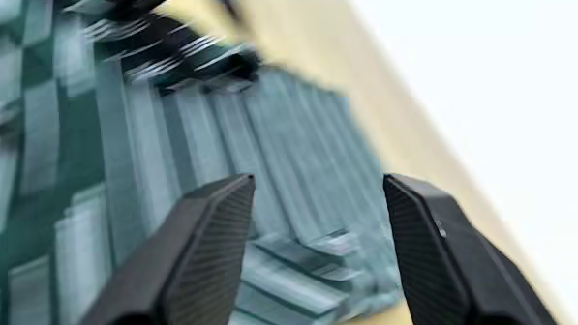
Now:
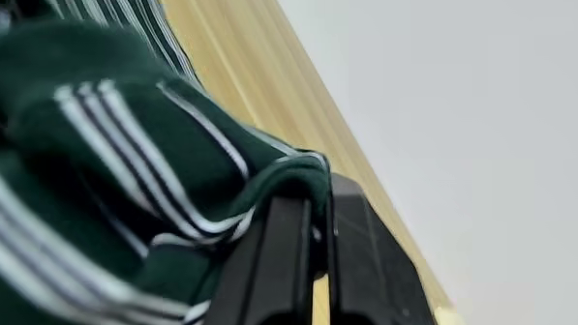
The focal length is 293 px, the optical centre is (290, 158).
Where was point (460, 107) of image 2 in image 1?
out of view
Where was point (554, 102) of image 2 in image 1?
out of view
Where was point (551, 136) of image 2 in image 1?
out of view
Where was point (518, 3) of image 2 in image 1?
out of view
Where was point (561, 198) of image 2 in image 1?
out of view
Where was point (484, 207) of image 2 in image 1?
out of view
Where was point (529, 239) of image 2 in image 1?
out of view
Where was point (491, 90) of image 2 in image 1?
out of view
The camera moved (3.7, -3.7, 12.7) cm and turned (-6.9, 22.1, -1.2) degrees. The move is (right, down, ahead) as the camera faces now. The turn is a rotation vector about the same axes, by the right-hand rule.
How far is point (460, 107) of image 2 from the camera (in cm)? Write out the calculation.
In image 1: out of view, so can't triangulate
Estimated depth ≈ 53.5 cm
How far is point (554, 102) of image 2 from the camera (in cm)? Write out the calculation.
In image 1: out of view, so can't triangulate
Estimated depth ≈ 48.3 cm
